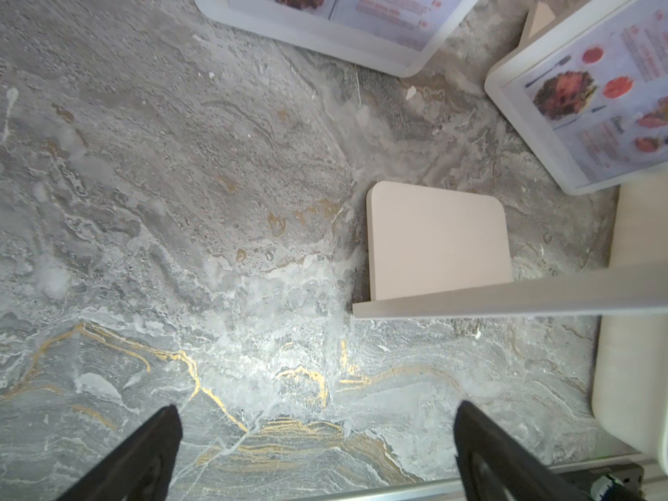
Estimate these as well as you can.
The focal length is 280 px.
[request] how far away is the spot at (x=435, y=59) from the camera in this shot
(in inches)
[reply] 9.8 in.
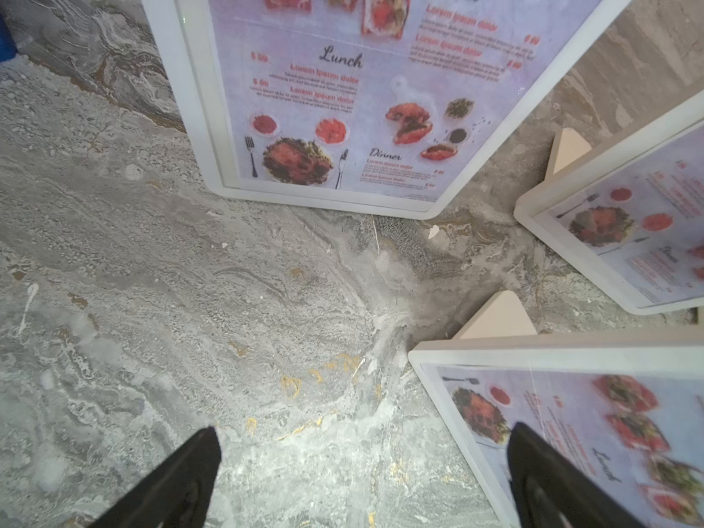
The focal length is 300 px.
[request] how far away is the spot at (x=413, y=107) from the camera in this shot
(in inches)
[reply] 5.6 in.
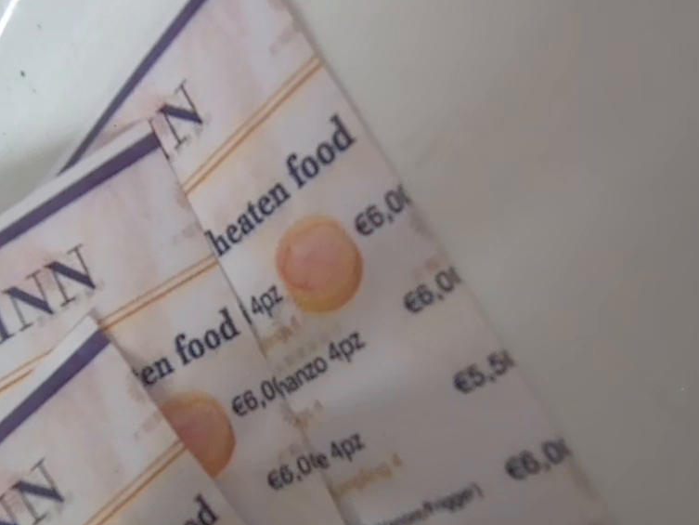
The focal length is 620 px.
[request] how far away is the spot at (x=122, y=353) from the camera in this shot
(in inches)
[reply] 3.9 in.
